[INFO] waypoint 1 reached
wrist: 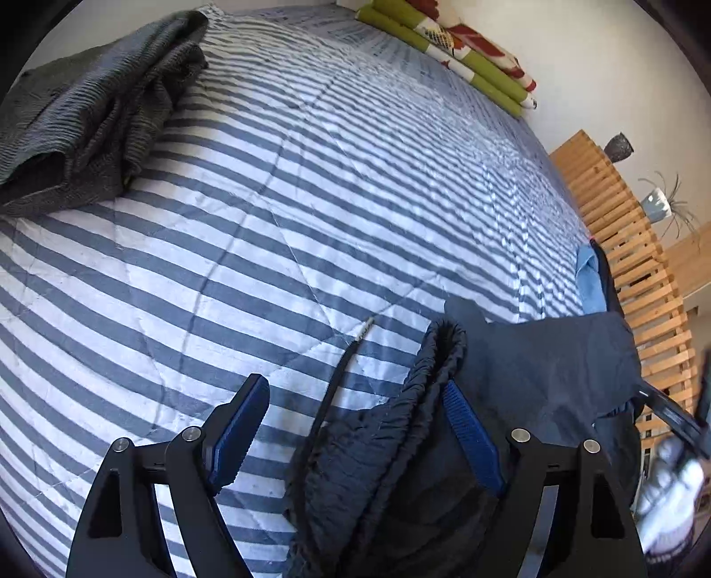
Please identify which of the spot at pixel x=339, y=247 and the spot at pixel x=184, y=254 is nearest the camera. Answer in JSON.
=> {"value": "spot at pixel x=184, y=254"}
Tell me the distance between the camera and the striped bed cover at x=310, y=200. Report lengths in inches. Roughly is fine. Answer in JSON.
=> {"value_in": 8}
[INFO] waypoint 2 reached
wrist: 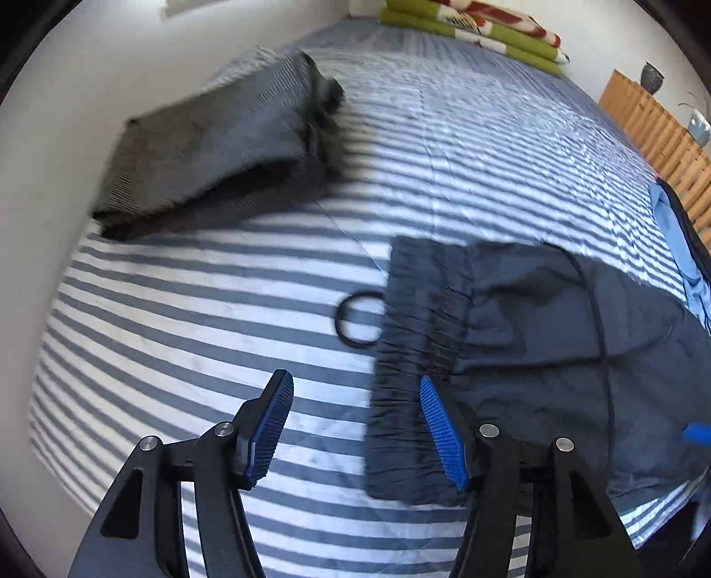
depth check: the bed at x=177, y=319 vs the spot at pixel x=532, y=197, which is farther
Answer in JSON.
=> {"value": "spot at pixel x=532, y=197"}
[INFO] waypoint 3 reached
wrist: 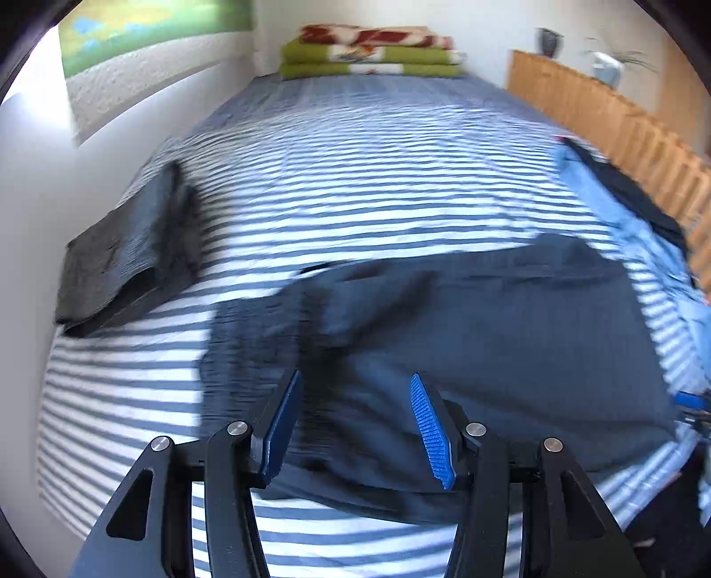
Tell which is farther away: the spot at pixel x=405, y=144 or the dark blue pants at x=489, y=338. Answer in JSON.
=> {"value": "spot at pixel x=405, y=144"}
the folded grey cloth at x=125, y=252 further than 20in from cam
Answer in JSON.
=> {"value": false}
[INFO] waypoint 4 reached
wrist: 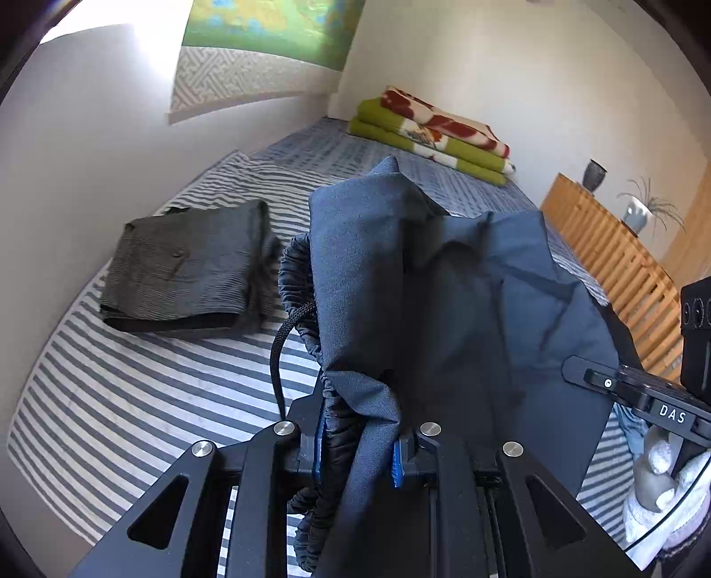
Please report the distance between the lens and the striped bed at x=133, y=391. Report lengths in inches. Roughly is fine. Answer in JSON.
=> {"value_in": 10}
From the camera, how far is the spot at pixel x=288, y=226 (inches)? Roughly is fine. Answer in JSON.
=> {"value_in": 23}
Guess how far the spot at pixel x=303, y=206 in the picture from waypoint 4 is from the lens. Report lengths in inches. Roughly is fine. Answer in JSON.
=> {"value_in": 25}
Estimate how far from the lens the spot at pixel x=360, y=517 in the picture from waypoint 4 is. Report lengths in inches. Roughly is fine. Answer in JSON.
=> {"value_in": 3}
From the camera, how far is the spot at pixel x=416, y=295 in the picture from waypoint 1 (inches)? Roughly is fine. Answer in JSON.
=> {"value_in": 9}
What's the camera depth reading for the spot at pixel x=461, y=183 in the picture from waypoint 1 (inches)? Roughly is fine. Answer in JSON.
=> {"value_in": 14}
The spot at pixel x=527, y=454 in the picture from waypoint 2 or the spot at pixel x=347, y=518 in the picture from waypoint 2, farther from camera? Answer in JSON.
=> {"value": "spot at pixel x=347, y=518 in the picture from waypoint 2"}
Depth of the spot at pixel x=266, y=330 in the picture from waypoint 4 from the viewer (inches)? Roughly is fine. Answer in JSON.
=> {"value_in": 15}
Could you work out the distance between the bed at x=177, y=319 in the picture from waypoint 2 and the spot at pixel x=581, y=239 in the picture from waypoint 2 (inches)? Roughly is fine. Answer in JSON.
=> {"value_in": 18}
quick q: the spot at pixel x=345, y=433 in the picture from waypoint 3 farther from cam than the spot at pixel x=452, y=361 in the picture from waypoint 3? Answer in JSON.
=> {"value": false}
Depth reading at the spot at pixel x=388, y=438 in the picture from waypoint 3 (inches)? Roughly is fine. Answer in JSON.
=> {"value_in": 7}
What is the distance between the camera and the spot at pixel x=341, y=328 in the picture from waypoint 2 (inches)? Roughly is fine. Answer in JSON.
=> {"value_in": 8}
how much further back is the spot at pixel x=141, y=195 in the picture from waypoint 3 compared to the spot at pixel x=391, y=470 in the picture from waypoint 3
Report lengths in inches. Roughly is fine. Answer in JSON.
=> {"value_in": 5}
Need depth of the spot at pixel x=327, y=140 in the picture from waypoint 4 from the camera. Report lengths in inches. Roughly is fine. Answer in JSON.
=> {"value_in": 47}
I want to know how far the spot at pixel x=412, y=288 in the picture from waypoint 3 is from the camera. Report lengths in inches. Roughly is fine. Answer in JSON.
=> {"value_in": 9}
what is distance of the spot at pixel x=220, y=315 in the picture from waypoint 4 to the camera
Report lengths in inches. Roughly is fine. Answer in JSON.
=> {"value_in": 13}
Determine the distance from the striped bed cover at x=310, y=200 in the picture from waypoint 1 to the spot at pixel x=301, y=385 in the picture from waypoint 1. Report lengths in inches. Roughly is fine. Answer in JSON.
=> {"value_in": 6}
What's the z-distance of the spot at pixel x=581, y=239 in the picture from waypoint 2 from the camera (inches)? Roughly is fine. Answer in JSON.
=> {"value_in": 10}
